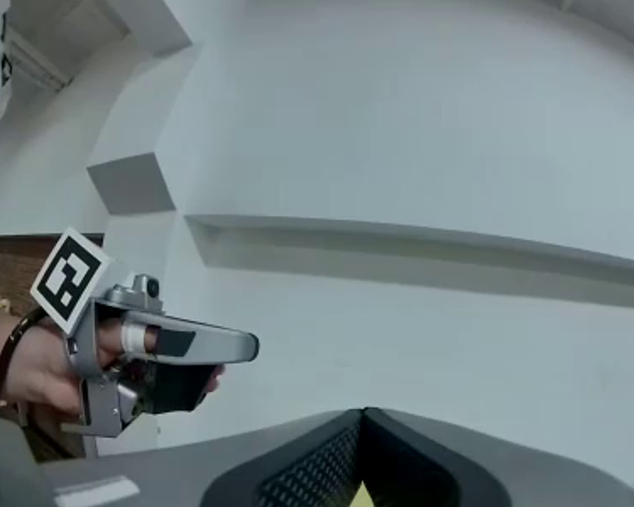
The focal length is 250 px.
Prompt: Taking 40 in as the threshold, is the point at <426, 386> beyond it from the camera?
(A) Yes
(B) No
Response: (B)

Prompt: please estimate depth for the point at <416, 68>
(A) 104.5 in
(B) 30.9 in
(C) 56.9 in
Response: (B)

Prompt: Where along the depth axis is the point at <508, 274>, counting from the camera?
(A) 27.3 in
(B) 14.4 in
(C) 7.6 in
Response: (A)

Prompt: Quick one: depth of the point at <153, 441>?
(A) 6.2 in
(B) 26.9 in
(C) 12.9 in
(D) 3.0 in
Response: (B)

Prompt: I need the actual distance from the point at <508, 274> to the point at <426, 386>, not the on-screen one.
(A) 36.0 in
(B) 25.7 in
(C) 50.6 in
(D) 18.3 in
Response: (D)

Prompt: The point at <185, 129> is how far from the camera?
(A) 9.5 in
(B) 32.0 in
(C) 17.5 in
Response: (B)

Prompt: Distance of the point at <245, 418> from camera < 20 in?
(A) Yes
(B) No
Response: (B)

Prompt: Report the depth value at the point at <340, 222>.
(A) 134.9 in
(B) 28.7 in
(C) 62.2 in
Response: (B)

